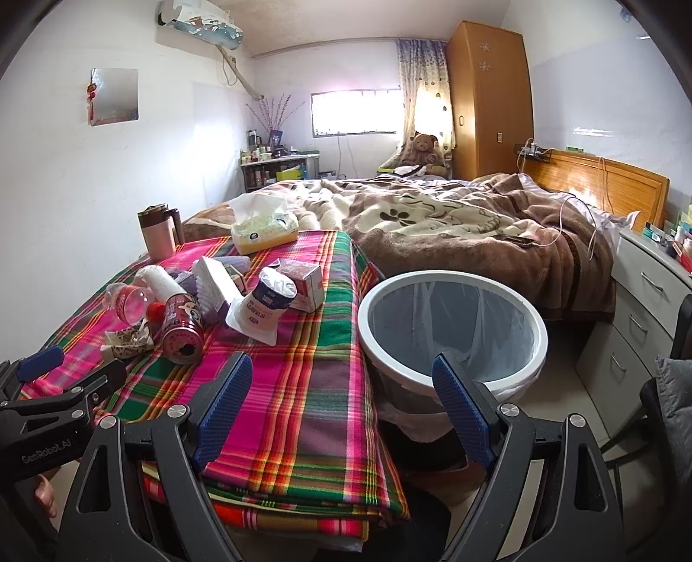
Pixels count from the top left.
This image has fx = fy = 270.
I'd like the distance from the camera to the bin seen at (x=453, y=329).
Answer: Approximately 0.416 m.
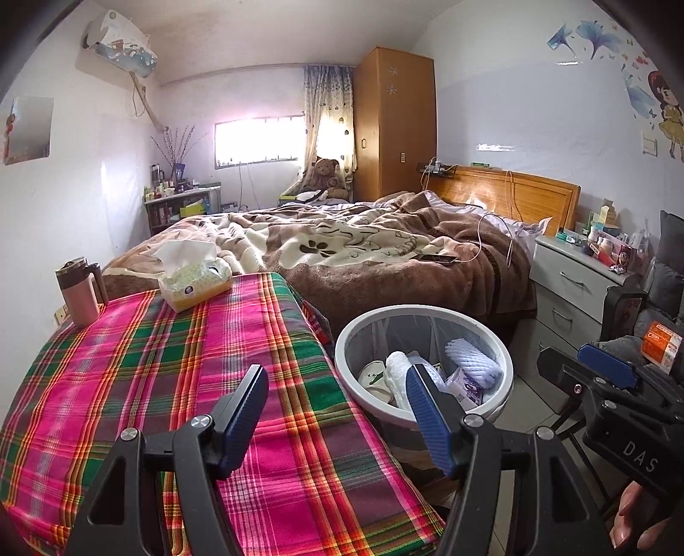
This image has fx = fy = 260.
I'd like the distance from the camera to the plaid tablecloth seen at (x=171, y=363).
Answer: Approximately 0.296 m.
